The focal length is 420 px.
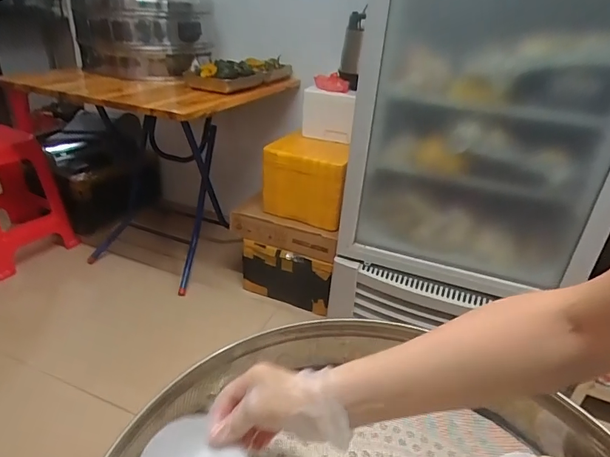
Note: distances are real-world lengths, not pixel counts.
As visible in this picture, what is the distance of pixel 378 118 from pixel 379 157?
0.355 feet

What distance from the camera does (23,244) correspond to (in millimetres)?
1645

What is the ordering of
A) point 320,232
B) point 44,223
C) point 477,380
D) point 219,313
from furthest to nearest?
point 44,223
point 219,313
point 320,232
point 477,380

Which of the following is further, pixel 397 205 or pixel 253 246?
pixel 253 246

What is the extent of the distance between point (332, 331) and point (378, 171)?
72.9 cm

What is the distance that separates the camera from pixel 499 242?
1.15 m

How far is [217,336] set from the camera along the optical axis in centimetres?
151.2

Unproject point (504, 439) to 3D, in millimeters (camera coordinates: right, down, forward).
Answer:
(241, 256, 506)

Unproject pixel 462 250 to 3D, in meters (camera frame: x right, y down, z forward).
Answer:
(0.445, 0.063, 1.202)

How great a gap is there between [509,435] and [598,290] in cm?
28.6

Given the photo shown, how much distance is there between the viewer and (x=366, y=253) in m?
1.26

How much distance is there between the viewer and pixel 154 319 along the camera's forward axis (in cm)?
150.5

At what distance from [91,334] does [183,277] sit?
36.6 cm

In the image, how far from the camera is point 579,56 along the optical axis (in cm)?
96.6

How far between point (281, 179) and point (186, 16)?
639mm

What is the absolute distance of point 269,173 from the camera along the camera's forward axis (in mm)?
1451

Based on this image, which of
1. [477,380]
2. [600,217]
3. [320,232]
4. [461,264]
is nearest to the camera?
[477,380]

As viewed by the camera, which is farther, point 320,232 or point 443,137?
point 320,232

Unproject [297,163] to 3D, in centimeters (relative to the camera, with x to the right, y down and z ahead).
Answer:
(-2.5, -20.8, 135.8)

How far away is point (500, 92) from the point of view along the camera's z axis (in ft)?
3.52

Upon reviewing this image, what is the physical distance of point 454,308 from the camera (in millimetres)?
1190

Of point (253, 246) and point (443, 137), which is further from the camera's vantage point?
point (253, 246)

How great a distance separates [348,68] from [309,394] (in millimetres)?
1248
